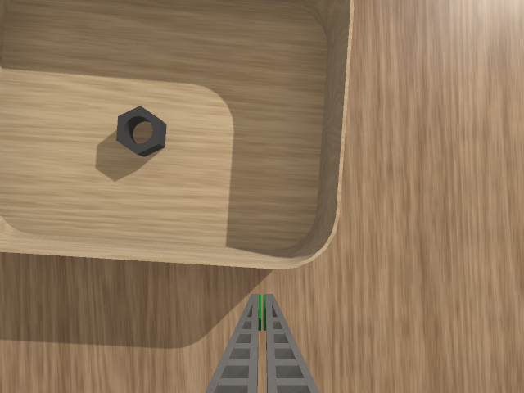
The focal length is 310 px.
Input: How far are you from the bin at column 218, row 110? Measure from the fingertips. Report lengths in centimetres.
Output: 17.0cm
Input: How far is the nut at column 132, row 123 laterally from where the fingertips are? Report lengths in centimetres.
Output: left 10.2cm
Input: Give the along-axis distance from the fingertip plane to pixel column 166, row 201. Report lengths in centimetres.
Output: 12.5cm
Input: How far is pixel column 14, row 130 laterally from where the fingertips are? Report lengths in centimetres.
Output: left 19.8cm
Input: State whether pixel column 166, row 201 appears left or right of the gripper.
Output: left
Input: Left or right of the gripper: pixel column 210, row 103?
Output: left
